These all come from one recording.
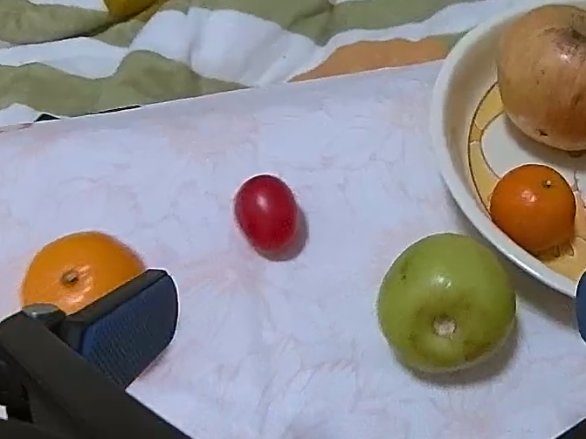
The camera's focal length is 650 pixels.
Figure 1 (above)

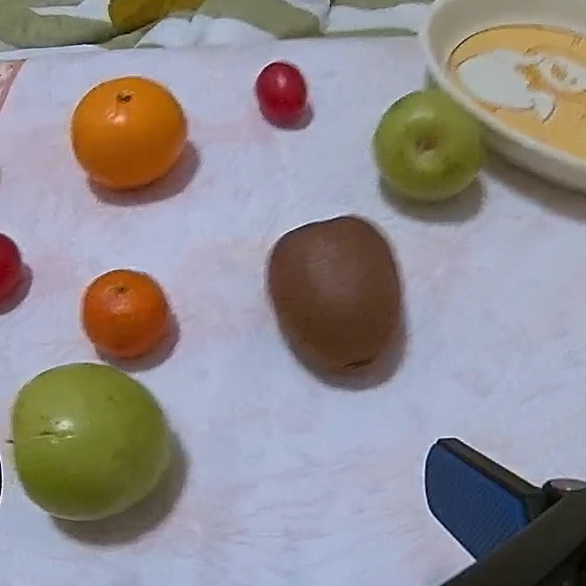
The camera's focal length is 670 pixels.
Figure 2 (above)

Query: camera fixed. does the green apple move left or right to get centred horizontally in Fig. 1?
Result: left
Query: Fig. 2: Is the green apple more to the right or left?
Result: left
